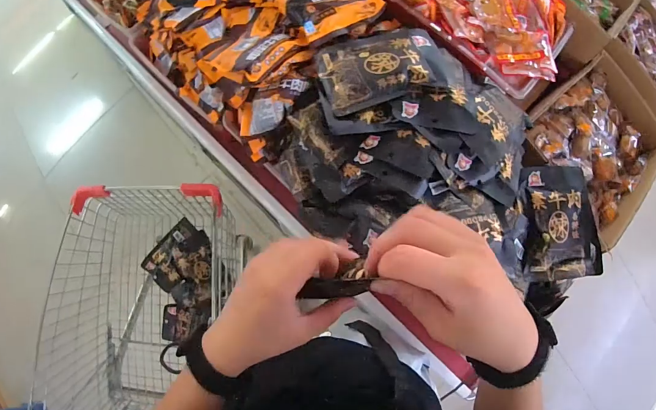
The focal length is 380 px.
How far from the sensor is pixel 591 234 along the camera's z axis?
484 millimetres

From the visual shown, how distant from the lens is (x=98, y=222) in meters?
0.780

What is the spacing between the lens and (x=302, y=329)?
261mm

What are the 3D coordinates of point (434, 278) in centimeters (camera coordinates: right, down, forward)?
(5.5, 3.8, 18.7)

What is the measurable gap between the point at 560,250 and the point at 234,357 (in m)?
0.481

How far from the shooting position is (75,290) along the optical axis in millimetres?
689

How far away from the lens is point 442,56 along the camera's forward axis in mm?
498

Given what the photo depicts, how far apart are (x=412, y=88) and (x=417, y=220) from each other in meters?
0.314

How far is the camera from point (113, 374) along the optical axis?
0.829m

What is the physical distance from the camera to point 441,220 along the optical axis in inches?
8.34

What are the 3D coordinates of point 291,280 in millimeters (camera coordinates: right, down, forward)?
(-25, 51, 250)

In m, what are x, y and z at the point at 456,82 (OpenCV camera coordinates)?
(0.177, -0.175, 0.484)

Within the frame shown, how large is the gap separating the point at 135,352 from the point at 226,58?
30.40 inches

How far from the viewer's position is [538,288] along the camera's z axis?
1.626 ft

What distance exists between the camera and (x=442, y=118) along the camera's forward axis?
476 millimetres
